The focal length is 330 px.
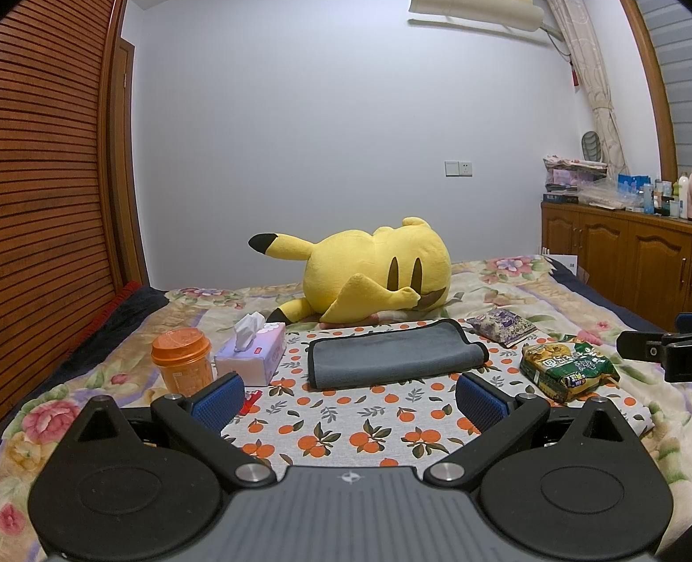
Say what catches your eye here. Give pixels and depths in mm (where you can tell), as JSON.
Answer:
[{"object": "orange-print cloth", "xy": [349, 417], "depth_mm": 420}, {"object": "yellow plush", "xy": [376, 272]}, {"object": "purple packet", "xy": [501, 325], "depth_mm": 599}, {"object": "grey towel", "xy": [393, 354], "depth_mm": 567}, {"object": "green snack bag", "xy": [568, 366], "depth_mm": 400}, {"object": "orange cup", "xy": [183, 362], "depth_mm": 354}]

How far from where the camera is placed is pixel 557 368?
0.400m

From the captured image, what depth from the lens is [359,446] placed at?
1.180ft

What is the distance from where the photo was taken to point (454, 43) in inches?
62.64

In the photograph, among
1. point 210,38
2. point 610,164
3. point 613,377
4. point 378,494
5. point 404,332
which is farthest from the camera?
point 210,38

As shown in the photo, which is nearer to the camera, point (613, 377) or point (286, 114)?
point (613, 377)

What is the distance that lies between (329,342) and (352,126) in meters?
1.469

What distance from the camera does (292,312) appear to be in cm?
84.4

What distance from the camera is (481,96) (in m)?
1.680

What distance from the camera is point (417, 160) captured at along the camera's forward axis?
1.778 m

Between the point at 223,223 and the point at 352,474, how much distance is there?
6.349 ft

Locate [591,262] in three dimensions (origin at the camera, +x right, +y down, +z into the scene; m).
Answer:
(1.311, -0.122, 1.400)

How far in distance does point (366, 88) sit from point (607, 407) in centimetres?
196.8

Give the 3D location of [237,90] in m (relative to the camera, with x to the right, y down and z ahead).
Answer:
(-0.636, -1.124, 1.623)

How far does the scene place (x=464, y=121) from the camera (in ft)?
5.649

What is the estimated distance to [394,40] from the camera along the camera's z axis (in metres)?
1.587

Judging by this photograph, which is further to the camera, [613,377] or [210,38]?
[210,38]

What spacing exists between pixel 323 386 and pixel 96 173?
2.982 feet
